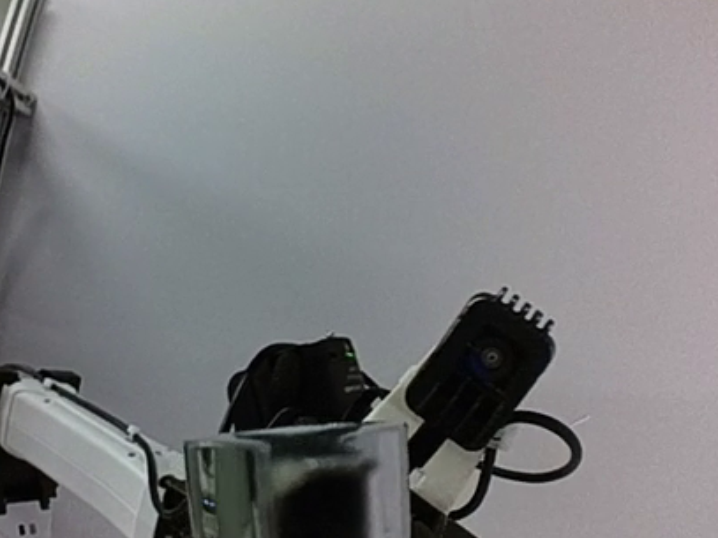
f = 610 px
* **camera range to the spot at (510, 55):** 62.0 centimeters
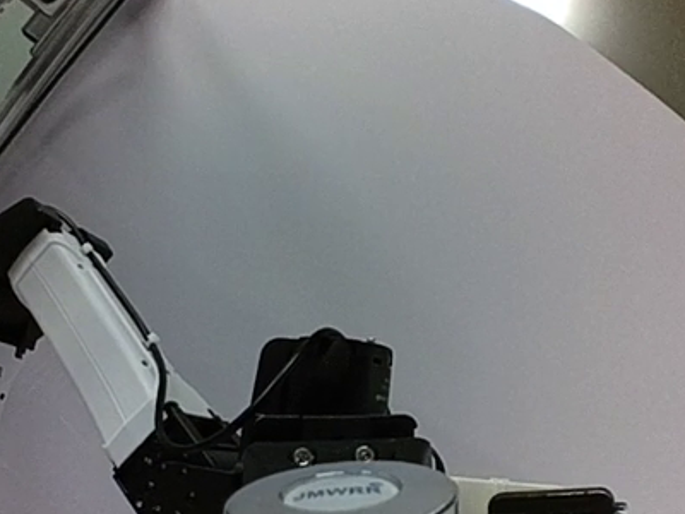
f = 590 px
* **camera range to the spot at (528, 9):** 65.7 centimeters
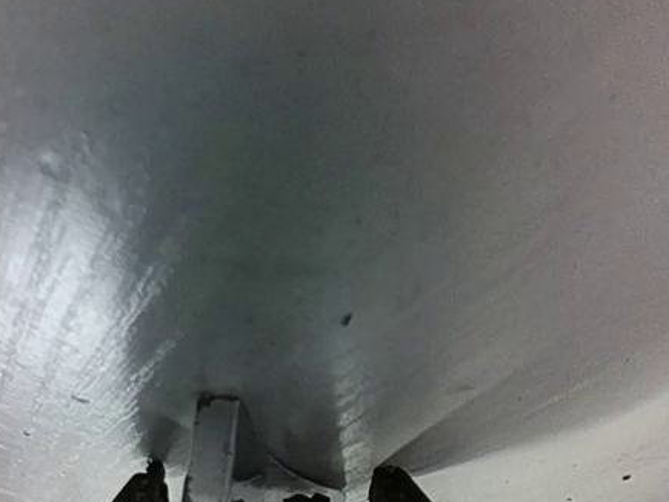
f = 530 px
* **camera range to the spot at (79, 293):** 4.7 centimeters
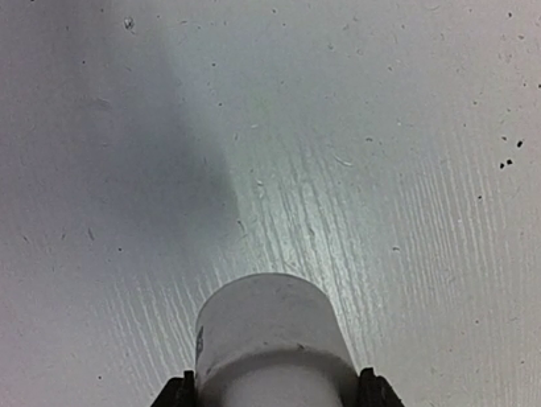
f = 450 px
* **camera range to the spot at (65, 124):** 16.5 centimeters
